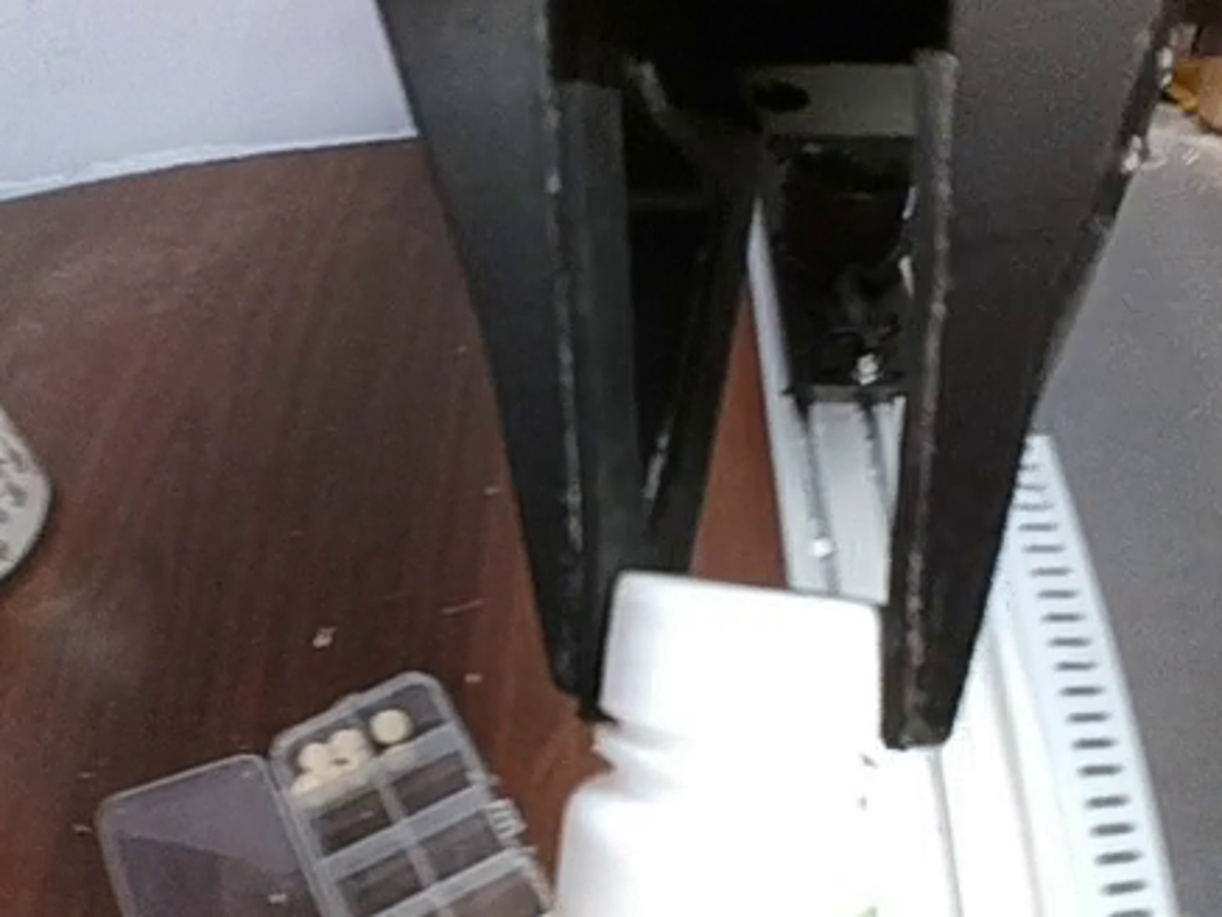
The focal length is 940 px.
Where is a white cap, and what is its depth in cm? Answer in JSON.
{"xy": [711, 661], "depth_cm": 7.2}
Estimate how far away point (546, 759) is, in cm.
32.6
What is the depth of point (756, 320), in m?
0.451
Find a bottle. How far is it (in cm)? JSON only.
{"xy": [717, 893], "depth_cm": 6.9}
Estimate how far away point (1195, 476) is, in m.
0.404
